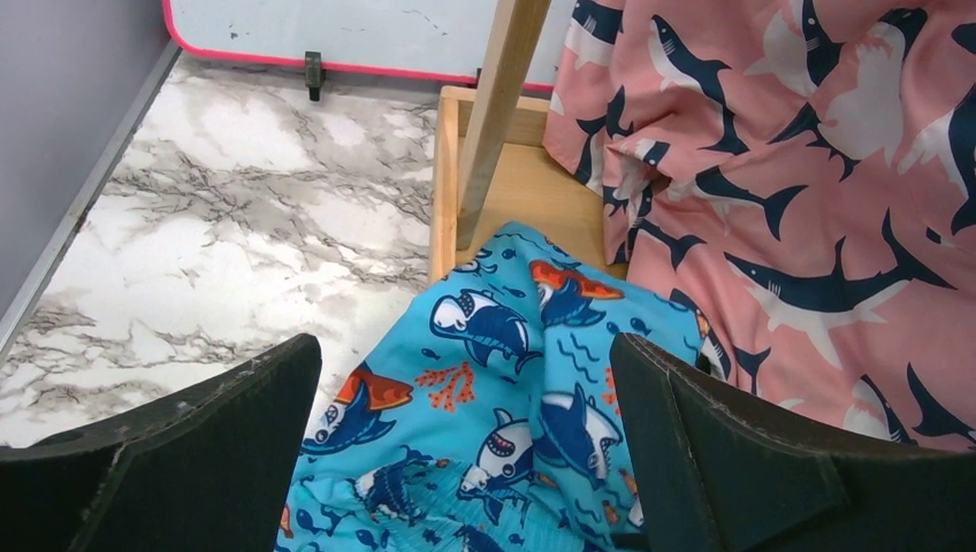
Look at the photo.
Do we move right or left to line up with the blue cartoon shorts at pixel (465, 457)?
left
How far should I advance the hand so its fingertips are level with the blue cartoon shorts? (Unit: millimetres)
50
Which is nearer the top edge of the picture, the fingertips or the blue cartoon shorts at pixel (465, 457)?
the fingertips
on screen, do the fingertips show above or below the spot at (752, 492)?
above
